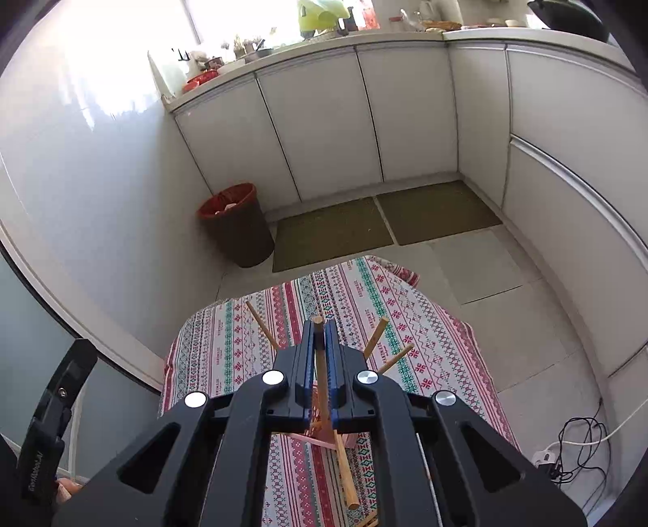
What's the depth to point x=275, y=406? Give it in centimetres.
7.0 centimetres
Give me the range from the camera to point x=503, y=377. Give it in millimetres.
468 millimetres
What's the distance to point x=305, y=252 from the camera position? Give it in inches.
40.0 inches
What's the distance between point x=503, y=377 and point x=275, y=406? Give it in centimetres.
67.5 centimetres
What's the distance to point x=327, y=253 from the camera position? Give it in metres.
0.979 metres
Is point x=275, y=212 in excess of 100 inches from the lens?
Nope
